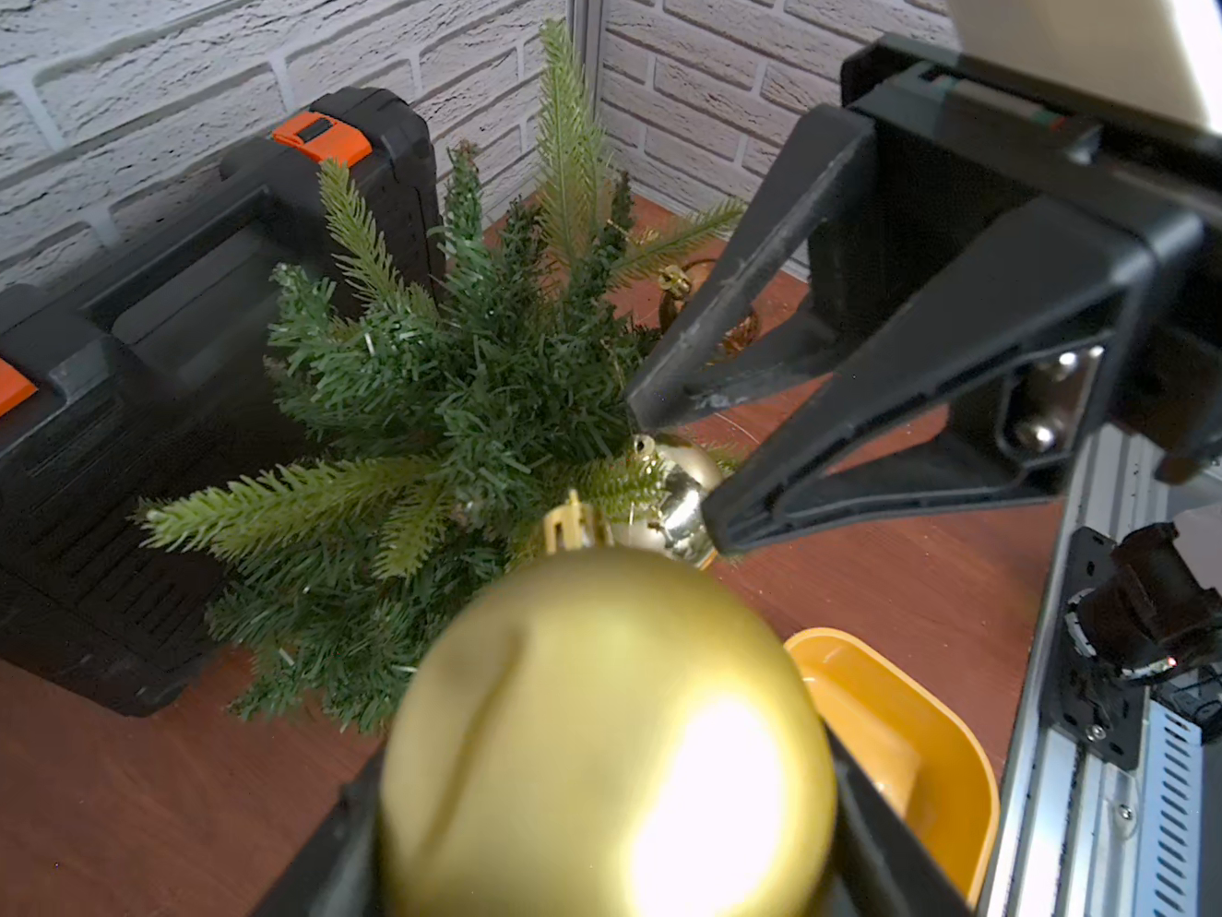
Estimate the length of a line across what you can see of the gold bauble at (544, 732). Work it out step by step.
Physical span ≈ 5.2 cm
Edges: (391, 732), (824, 732)
Span in pixels = 824 − 391 = 433 px
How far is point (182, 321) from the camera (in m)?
0.356
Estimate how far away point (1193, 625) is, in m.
0.439
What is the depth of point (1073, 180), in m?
0.111
